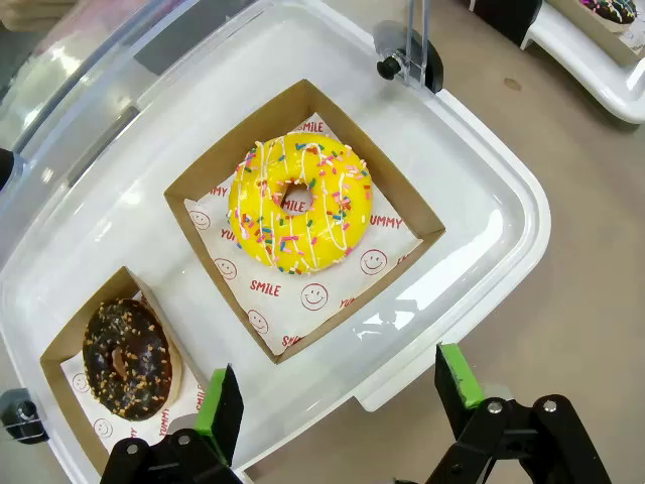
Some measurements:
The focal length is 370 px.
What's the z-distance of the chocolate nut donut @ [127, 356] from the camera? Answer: approximately 0.216 metres
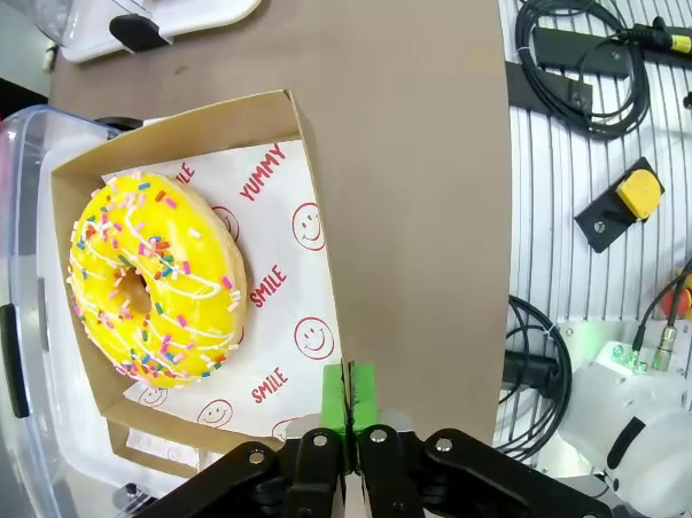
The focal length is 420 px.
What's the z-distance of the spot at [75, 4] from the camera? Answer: approximately 0.323 metres
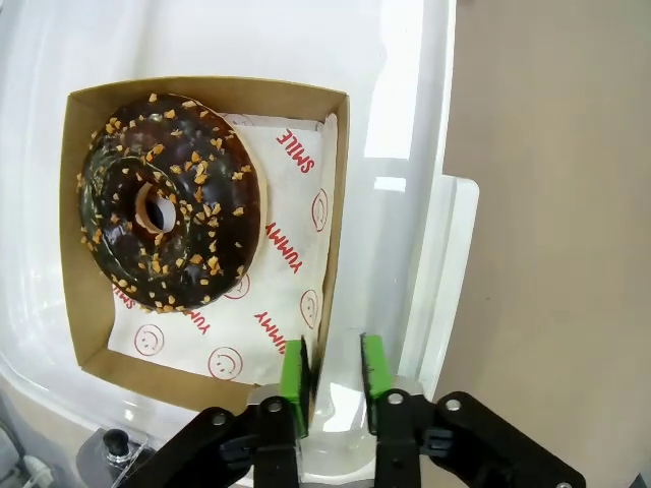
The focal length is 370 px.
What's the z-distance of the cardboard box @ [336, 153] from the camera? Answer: approximately 0.139 metres
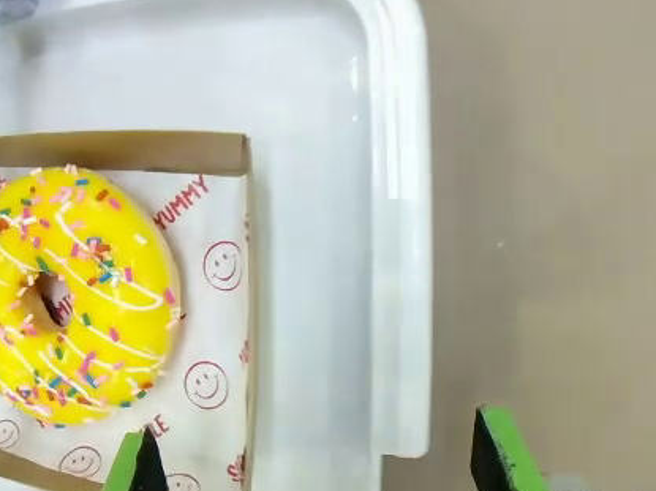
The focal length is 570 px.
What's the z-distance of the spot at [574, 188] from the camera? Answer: approximately 0.195 metres
